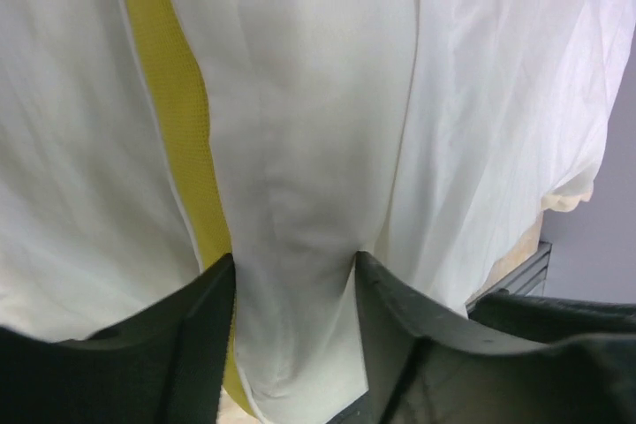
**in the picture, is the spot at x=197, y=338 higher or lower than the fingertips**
Lower.

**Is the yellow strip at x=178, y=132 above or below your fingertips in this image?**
Above.

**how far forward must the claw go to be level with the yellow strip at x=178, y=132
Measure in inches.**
1.1 inches.

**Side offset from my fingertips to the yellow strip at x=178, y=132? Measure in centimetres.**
4.2 centimetres left.

